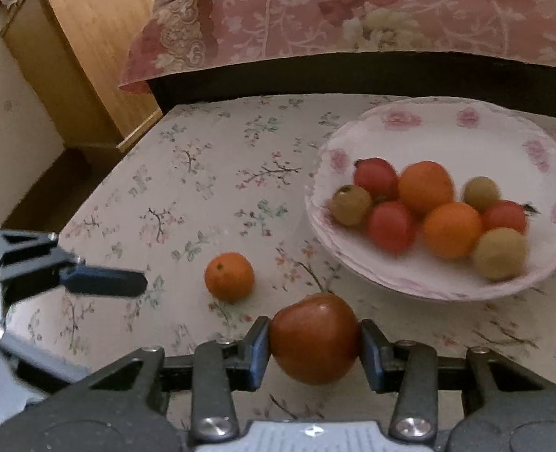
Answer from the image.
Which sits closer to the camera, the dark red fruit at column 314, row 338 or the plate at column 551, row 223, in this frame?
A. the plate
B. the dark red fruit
B. the dark red fruit
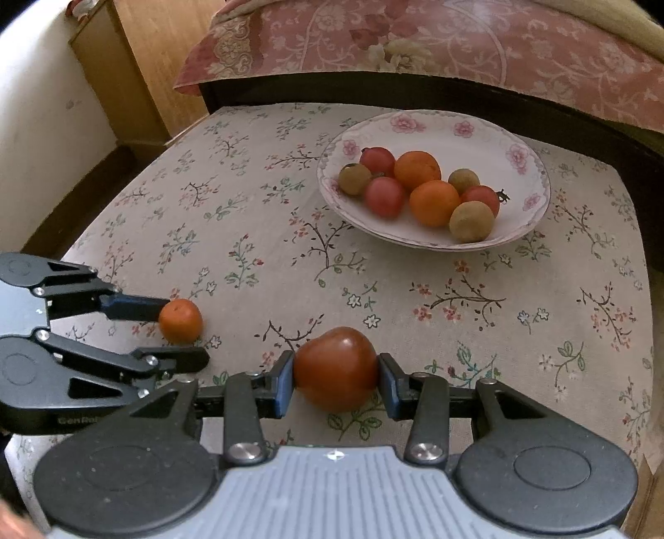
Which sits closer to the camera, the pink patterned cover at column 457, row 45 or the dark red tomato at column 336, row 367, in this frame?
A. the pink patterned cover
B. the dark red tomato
B. the dark red tomato
